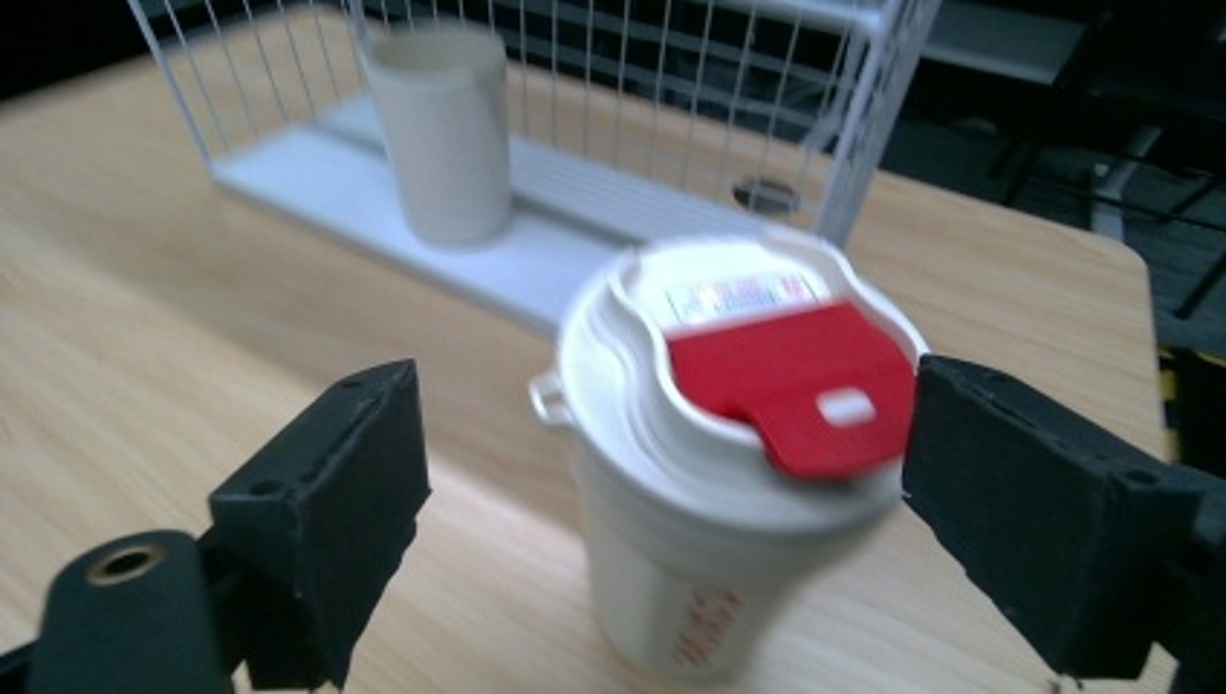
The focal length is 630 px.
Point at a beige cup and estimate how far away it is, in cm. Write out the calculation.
Pixel: (440, 131)
Opposite edges: (383, 136), (507, 130)
Apparent size = sqrt((507 - 383)^2 + (136 - 130)^2) = 124 px
Physical size: about 6.4 cm
Depth = focal length * physical size / apparent size = 630 * 6.4 / 124 = 32.5 cm
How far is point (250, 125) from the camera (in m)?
0.49
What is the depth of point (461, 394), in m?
0.32
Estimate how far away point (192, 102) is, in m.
0.51
